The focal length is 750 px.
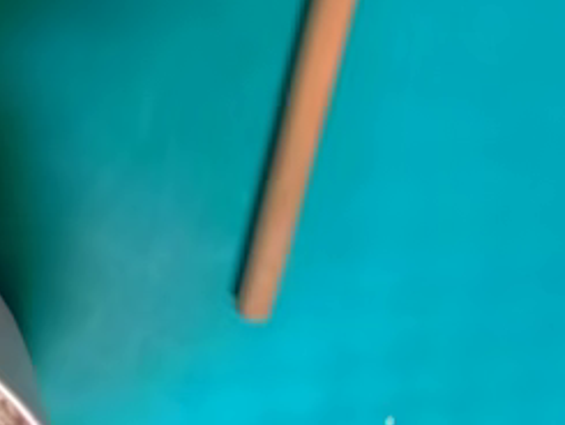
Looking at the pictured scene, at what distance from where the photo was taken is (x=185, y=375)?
0.581 feet

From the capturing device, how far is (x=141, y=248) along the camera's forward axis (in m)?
0.16

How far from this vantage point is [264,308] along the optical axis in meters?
0.17

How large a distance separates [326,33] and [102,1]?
0.04m

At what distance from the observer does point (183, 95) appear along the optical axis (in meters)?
0.14

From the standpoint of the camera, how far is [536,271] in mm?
189

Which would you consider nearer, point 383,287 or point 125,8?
point 125,8

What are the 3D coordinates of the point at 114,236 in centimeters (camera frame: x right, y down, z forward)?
(-3.5, 0.5, 15.3)

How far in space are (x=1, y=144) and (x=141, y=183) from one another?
0.03 metres

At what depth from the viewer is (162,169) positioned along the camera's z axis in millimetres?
149

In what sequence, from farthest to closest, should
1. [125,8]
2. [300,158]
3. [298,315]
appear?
[298,315] → [300,158] → [125,8]

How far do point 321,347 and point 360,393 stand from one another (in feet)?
0.07

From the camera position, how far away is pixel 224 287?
16.7 centimetres

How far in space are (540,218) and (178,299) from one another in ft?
0.27

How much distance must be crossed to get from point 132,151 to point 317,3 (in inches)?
1.74

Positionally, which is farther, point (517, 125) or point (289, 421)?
point (289, 421)

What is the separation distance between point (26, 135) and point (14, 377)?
4.7cm

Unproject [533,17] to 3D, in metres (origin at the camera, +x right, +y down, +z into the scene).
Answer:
(0.047, -0.038, 0.156)

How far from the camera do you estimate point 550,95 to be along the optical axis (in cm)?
16.6

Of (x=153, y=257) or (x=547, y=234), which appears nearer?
(x=153, y=257)

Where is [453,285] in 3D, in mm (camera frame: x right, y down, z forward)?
(39, 17, 185)

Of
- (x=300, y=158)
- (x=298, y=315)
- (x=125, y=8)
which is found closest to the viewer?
(x=125, y=8)

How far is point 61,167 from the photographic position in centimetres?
14.3
